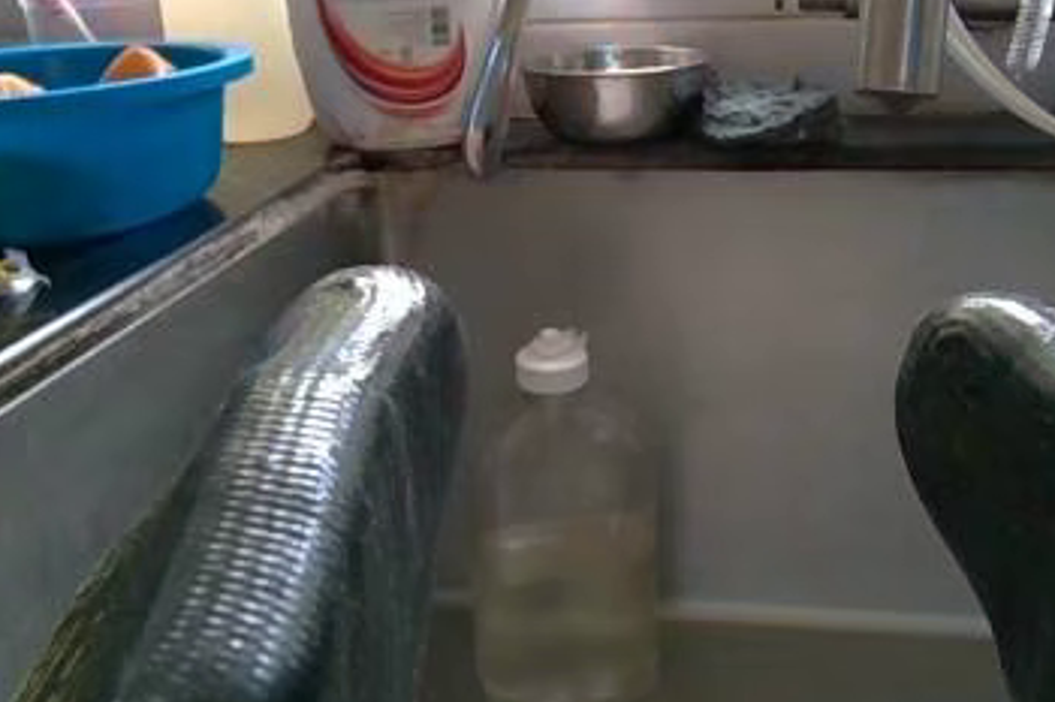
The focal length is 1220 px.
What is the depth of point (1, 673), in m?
0.305
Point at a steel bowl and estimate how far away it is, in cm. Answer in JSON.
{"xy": [601, 91], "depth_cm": 53.5}
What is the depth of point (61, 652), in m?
0.060
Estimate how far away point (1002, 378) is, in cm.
8.8
